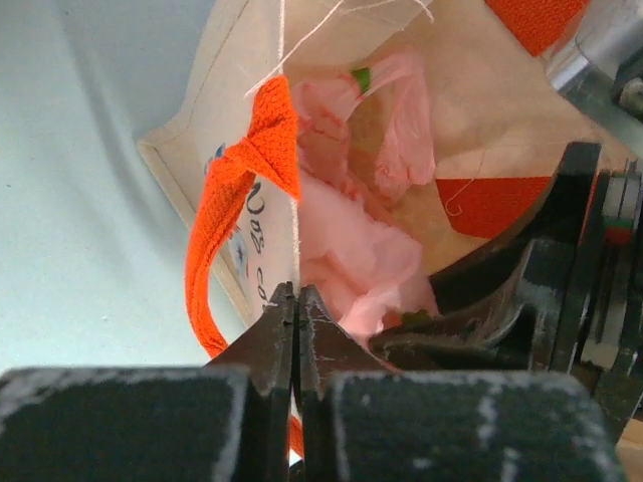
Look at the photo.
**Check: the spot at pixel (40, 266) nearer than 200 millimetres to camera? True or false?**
False.

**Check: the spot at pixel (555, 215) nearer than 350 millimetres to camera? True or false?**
True.

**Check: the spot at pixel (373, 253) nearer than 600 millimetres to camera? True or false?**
True.

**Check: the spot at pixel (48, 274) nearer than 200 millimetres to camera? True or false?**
False.

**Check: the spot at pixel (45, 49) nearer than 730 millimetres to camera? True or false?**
True.

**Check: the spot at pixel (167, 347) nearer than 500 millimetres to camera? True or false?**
True.

